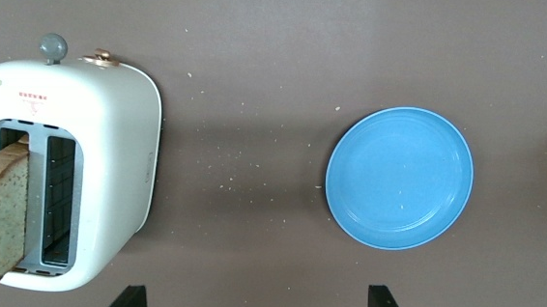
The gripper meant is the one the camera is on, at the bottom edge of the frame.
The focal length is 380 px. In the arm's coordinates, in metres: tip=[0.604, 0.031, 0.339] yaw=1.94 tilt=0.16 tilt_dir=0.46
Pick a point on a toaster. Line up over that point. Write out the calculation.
Toaster: at (105, 138)
Going straight down, the gripper lands at: (270, 133)
Gap right in the picture ≈ -0.146 m
Gap up in the picture ≈ 0.032 m
Picture right, in the arm's axes = (cos(yaw), sin(yaw)) = (cos(1.94), sin(1.94)) = (-0.361, 0.933)
Picture up, in the arm's axes = (-sin(yaw), cos(yaw)) = (-0.933, -0.361)
Move = gap right · picture right + gap up · picture up = -0.146 · (-0.361, 0.933) + 0.032 · (-0.933, -0.361) = (0.023, -0.148) m
New position = tip + move = (0.604, 0.031) + (0.023, -0.148) = (0.627, -0.117) m
Distance to move = √(0.023² + (-0.148)²) = 0.150 m
Lined up before moving (within 0.02 m)? 0.150 ≥ 0.02, so no
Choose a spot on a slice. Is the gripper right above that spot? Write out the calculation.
Slice: at (0, 225)
Going straight down, the gripper lands at: (270, 133)
Gap right in the picture ≈ -0.224 m
Gap up in the picture ≈ -0.031 m
Picture right, in the arm's axes = (cos(yaw), sin(yaw)) = (cos(1.94), sin(1.94)) = (-0.361, 0.933)
Picture up, in the arm's axes = (-sin(yaw), cos(yaw)) = (-0.933, -0.361)
Move = gap right · picture right + gap up · picture up = -0.224 · (-0.361, 0.933) + (-0.031) · (-0.933, -0.361) = (0.110, -0.198) m
New position = tip + move = (0.604, 0.031) + (0.110, -0.198) = (0.714, -0.167) m
Distance to move = √(0.110² + (-0.198)²) = 0.227 m
Lined up (within 0.02 m)? 0.227 ≥ 0.02, so no
